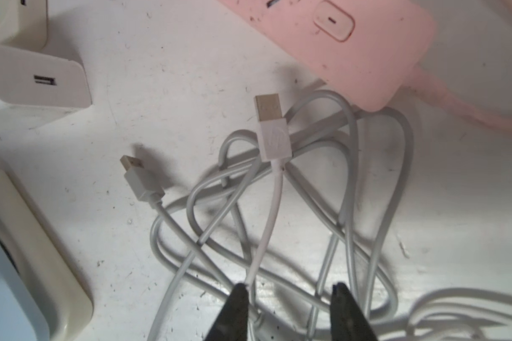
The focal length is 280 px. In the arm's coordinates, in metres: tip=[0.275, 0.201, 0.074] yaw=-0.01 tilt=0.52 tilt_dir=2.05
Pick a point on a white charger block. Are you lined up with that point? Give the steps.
White charger block: at (14, 88)
Spot straight below the gripper: (319, 232)
Error right in the picture ≈ -0.158 m
Error up in the picture ≈ 0.072 m
Picture right, in the arm's axes = (cos(yaw), sin(yaw)) = (cos(-0.01), sin(-0.01)) = (1.000, -0.010)
Picture up, in the arm's axes = (-sin(yaw), cos(yaw)) = (0.010, 1.000)
Move = error right * picture right + error up * picture up = -0.158 * (1.000, -0.010) + 0.072 * (0.010, 1.000) = (-0.157, 0.074) m
New position = tip + move = (0.275, 0.201) + (-0.157, 0.074) = (0.118, 0.275) m
Length of the move = sqrt((-0.157)^2 + 0.074^2) = 0.174 m
Lined up (within 0.02 m)? 0.174 >= 0.02, so no
